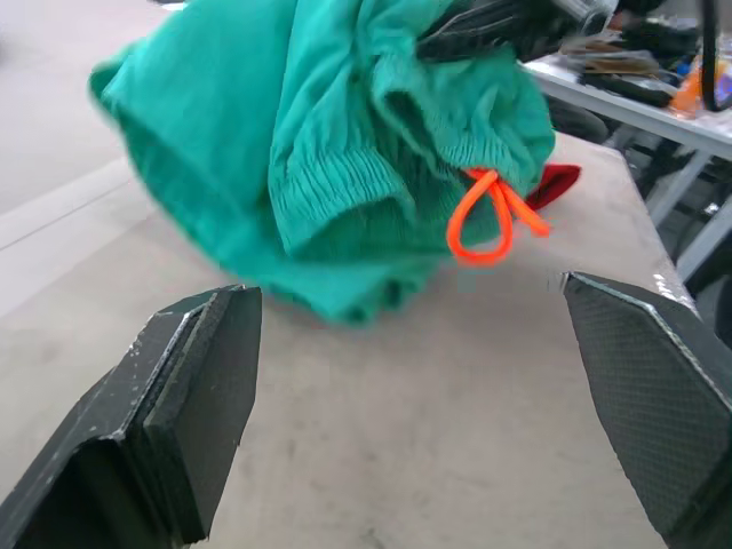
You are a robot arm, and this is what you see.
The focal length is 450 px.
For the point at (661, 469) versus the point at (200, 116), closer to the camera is the point at (661, 469).
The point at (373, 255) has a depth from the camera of 22.7 centimetres.
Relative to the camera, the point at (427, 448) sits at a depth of 18.1 centimetres.
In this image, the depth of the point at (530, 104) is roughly 26.2 centimetres.
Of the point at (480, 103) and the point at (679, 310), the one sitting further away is the point at (480, 103).
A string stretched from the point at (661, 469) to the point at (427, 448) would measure 12.3 centimetres.
